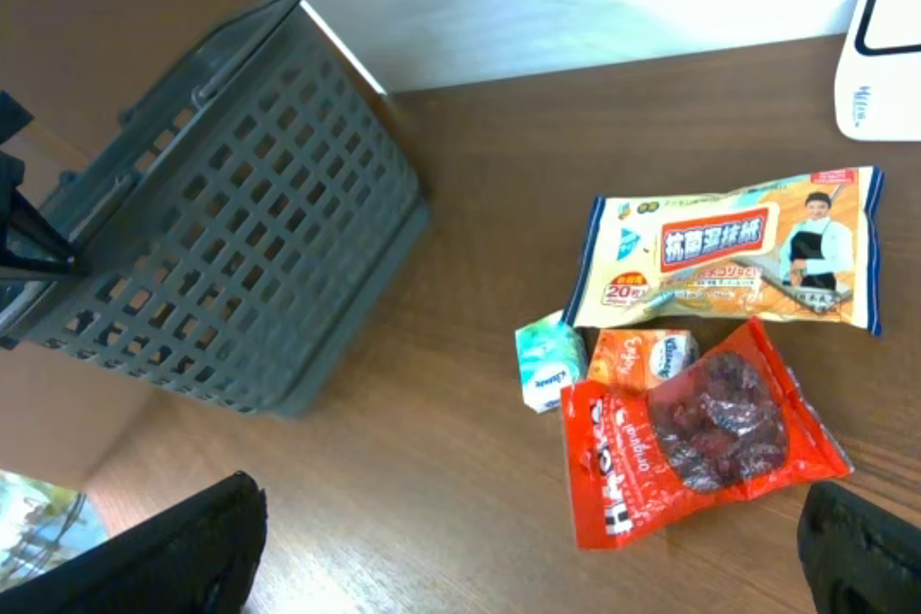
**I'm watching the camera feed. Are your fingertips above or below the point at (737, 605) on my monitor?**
above

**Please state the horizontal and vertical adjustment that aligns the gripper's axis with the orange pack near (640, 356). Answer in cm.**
right 7.9 cm; down 13.5 cm

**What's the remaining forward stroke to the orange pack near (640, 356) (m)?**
0.286 m

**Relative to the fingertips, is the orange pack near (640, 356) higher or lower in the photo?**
higher

